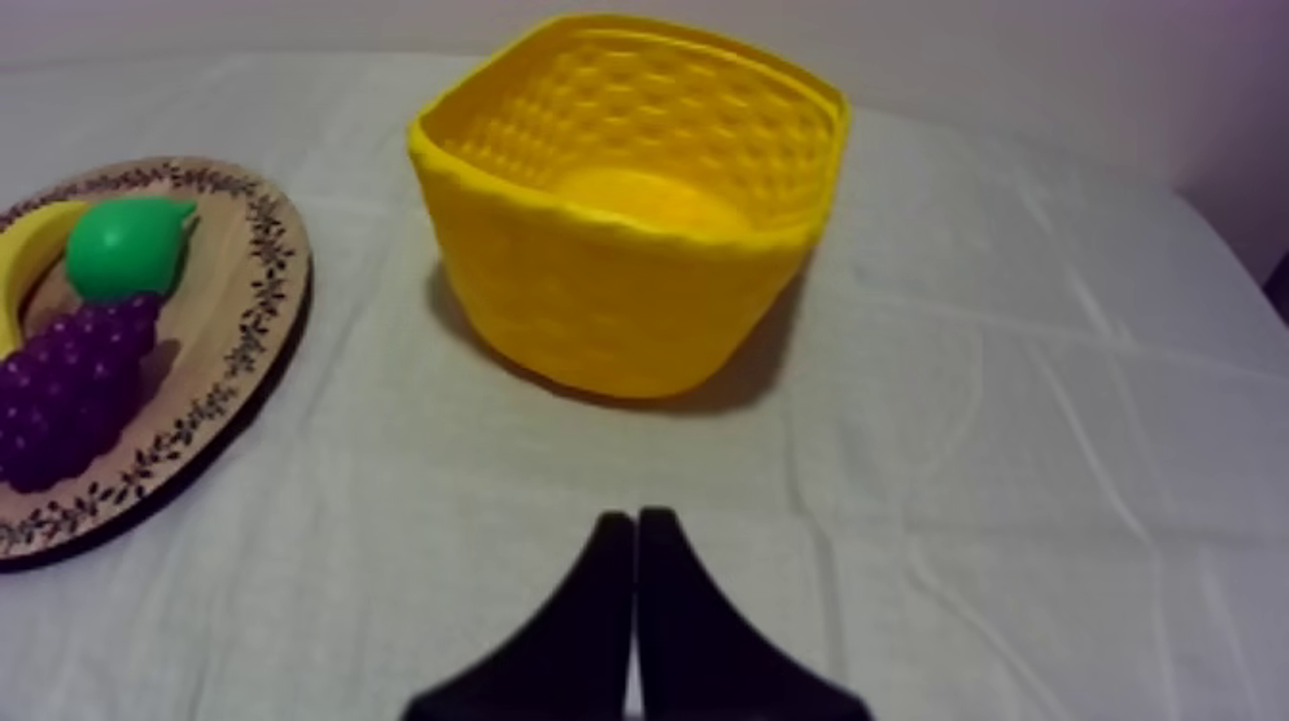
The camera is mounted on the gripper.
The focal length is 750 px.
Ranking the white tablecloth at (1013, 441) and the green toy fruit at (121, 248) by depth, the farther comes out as the white tablecloth.
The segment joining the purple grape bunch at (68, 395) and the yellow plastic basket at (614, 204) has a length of 12.9 inches.
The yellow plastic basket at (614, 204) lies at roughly 17.9 inches from the camera.
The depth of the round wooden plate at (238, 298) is 13.3 inches.
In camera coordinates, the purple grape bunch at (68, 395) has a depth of 9.5 inches.
